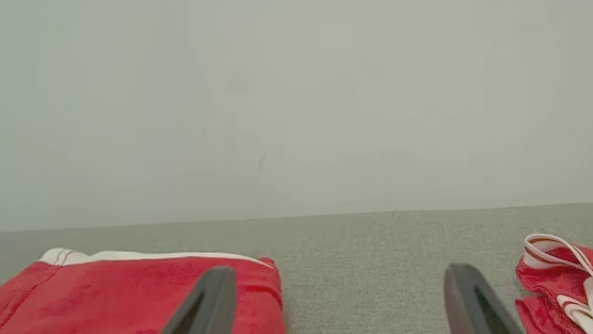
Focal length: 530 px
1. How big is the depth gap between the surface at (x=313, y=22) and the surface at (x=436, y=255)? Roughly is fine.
246 millimeters
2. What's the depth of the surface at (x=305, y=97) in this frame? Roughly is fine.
650 millimeters
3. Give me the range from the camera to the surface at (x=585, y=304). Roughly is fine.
265 millimeters
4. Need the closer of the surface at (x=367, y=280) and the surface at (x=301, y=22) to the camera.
the surface at (x=367, y=280)
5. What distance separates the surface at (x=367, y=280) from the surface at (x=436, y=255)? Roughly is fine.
62 millimeters
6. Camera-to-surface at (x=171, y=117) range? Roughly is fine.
685 millimeters
